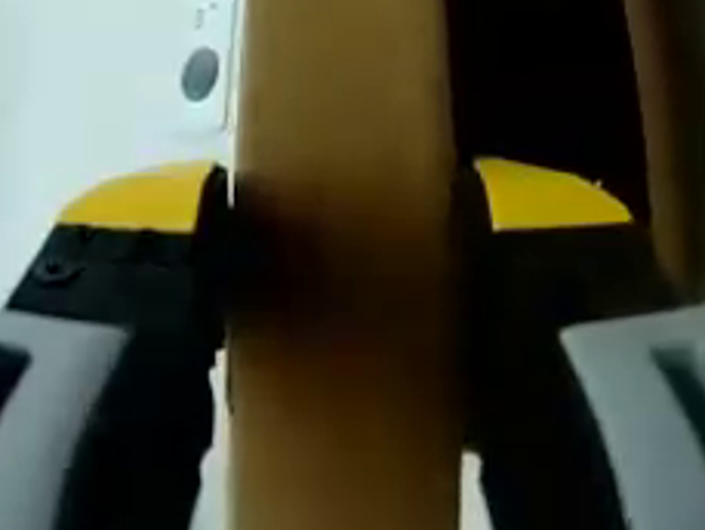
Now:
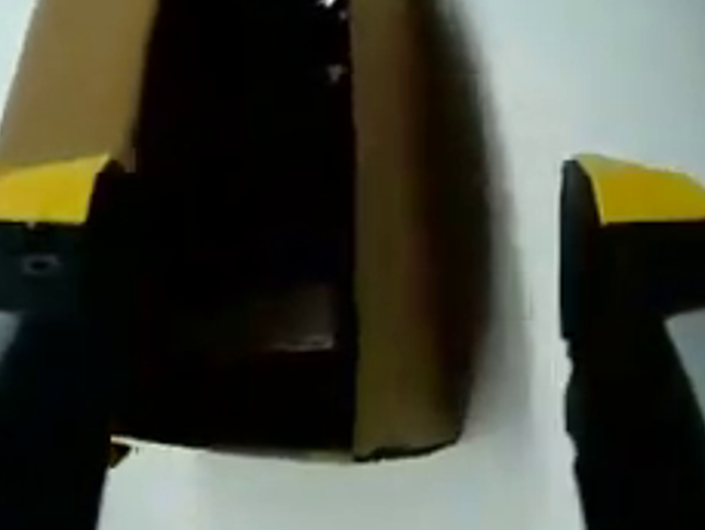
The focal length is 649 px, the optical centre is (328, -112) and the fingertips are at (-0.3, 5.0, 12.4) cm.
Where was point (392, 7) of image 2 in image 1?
out of view
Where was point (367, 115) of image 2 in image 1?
[630, 5]
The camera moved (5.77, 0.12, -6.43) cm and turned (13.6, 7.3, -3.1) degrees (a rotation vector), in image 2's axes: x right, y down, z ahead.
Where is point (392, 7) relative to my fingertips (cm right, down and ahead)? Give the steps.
Same point in image 1: out of view, so can't triangulate
Depth by eye ≈ 33.7 cm
Right of the camera = (x - centre x) · depth / focal length = (392 - 328) · 33.7 / 649 = 3.3 cm
Down from the camera = (y - centre y) · depth / focal length = (7 - (-112)) · 33.7 / 649 = 6.2 cm
Offset = (right, down, depth) - fingertips = (3.3, 6.2, 33.7) - (-0.3, 5.0, 12.4) = (3.6, 1.2, 21.3) cm
If I closed now, would that point be between the fingertips? no
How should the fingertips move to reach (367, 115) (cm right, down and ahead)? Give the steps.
Same point in image 1: (630, 5)
Lens distortion: too large to triangulate
Depth by eye ≈ 26.1 cm
Right of the camera ≈ 1.7 cm
Down from the camera ≈ 9.5 cm
Offset = (right, down, depth) - fingertips = (1.7, 9.5, 26.1) - (-0.3, 5.0, 12.4) = (2.0, 4.5, 13.7) cm
If I closed now, would that point be between the fingertips? no
